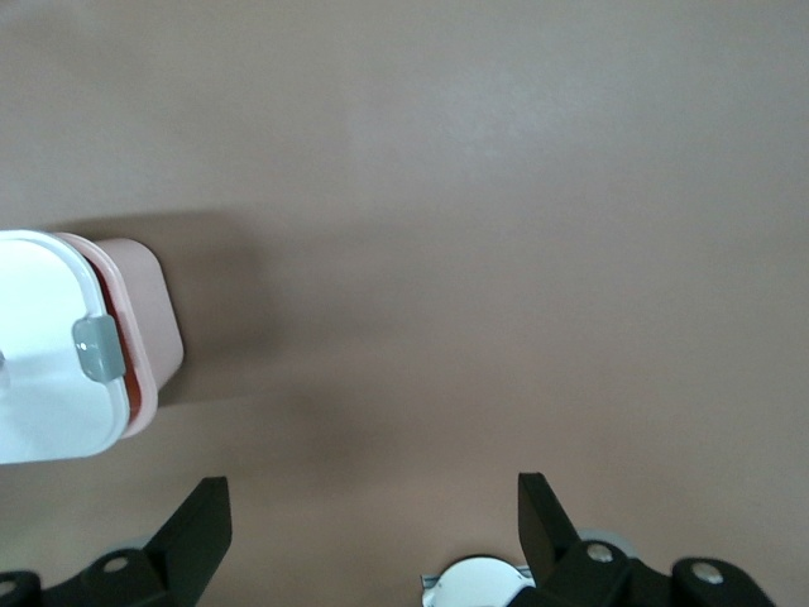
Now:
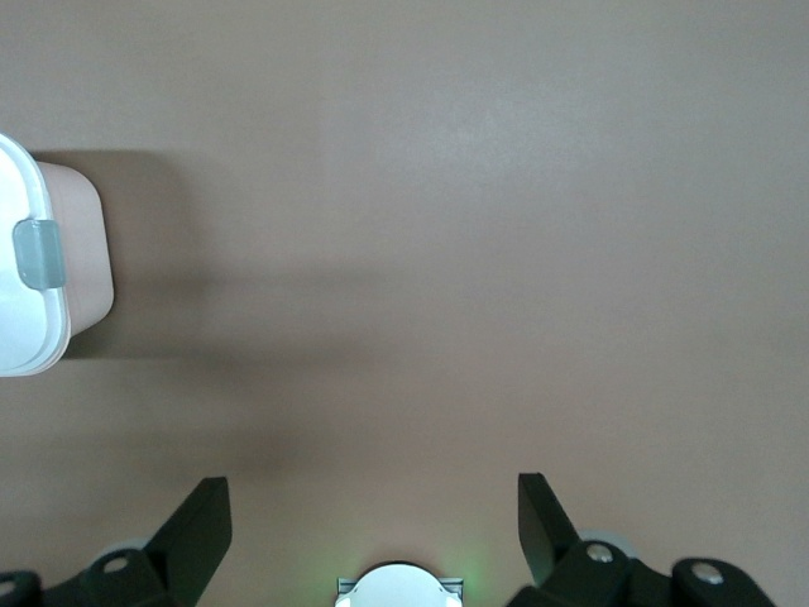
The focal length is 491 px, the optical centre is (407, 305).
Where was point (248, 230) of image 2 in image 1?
[296, 270]
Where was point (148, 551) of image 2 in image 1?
on the gripper
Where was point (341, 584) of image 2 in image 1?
[425, 580]
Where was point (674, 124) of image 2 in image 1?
[700, 107]
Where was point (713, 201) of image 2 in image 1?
[749, 178]
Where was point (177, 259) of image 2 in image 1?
[235, 306]
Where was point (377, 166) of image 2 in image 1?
[409, 193]
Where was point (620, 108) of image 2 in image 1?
[643, 100]
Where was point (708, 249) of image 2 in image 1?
[748, 226]
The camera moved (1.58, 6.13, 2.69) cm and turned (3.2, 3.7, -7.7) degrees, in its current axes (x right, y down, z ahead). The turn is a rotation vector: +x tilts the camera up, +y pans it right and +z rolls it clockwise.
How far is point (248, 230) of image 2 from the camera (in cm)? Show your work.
In image 1: (296, 270)
Lens distortion: small
Without the rotation = (296, 270) rotated by (-3.2, -3.7, 7.7) degrees = (267, 280)
Shift in y = 280 - 230 = 50 px
Pixels from centre = 280 - 305 = -25 px
Depth = (focal length × move down - pixels from centre × move ahead) / shift = (491 × 6.13 - (-25) × 2.69) / 50 = (3009.83 - (-67.25)) / 50 = 3077.08 / 50 = 61.5 cm
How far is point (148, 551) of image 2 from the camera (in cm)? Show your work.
In image 1: it moves with the camera, so can't triangulate
Depth ≈ 11.5 cm
